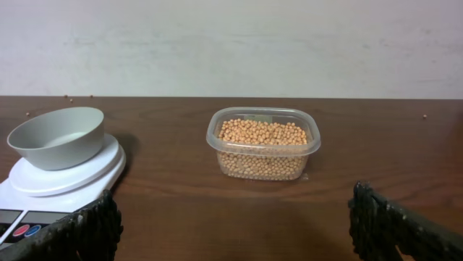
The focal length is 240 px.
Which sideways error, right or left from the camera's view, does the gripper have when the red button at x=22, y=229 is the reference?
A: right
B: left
A
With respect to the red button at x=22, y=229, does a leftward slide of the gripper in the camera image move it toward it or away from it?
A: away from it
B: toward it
B
